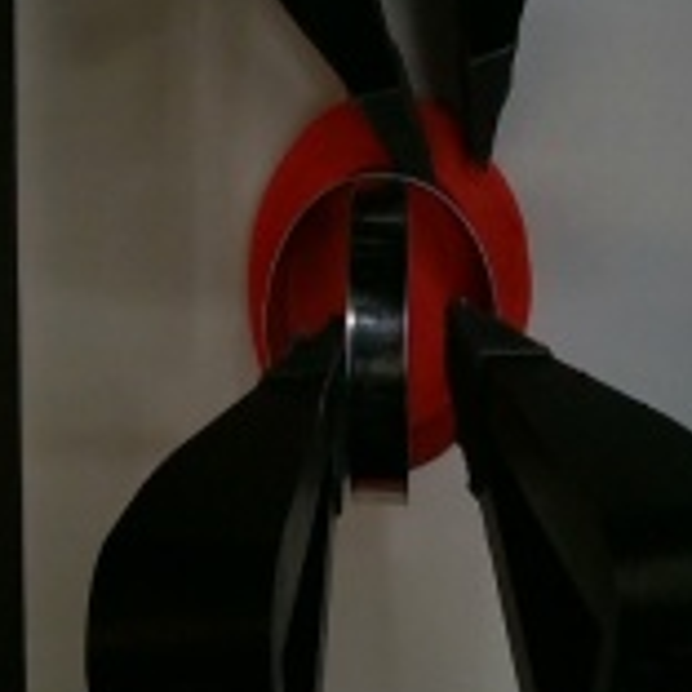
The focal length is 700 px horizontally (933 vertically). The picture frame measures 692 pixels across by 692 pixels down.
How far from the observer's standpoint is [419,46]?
0.19 metres

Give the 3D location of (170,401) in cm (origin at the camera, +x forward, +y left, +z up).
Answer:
(21.3, 5.3, -1.2)

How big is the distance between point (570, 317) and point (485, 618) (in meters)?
0.07

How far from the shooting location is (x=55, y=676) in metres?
0.23

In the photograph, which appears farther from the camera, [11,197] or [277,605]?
[11,197]

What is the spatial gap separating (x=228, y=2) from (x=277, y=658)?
16.0 cm

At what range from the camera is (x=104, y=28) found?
0.656 ft

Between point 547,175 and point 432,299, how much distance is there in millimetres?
44

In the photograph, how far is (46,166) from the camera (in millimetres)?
206

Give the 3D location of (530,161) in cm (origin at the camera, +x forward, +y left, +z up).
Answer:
(19.7, -5.3, 4.0)

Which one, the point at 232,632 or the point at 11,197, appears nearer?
the point at 232,632

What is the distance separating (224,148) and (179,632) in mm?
146

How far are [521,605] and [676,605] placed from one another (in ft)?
0.14

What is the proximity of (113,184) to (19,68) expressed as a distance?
3.8 cm

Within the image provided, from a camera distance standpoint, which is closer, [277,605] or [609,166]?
[277,605]

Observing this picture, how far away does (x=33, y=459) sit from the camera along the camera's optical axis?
218 mm

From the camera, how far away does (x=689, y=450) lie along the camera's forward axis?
0.09 m

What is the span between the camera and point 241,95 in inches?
7.86

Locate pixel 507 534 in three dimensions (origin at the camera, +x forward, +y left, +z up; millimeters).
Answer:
(117, -27, -23)

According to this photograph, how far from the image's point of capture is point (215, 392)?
0.21m

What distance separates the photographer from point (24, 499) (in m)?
0.22
